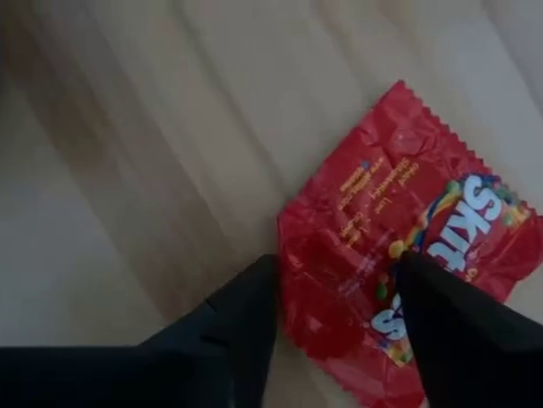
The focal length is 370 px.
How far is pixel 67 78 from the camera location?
0.334 ft

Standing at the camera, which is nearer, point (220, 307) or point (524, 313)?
point (220, 307)

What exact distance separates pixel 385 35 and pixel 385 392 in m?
0.10

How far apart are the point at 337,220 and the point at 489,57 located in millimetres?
76

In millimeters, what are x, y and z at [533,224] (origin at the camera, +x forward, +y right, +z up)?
(101, 76, -6)

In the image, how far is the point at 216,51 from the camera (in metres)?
0.11

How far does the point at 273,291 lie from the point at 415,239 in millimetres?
41

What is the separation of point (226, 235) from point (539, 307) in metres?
0.10

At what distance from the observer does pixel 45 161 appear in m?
0.10

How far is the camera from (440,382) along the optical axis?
0.248 feet

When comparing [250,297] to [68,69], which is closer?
[250,297]

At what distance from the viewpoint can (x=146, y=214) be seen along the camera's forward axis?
0.10 m

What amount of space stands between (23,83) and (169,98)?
3.7cm

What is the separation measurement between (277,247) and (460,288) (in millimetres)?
48

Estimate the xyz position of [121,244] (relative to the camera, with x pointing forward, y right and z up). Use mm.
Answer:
(101, -40, -11)

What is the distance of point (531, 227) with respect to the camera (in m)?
0.10

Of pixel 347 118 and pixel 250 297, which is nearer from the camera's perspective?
pixel 250 297

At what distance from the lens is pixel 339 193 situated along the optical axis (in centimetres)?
9.9

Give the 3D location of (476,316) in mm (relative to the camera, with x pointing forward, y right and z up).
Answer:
(64, 37, -20)

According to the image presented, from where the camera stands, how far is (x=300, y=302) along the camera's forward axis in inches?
3.80

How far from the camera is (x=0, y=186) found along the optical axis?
0.10 m
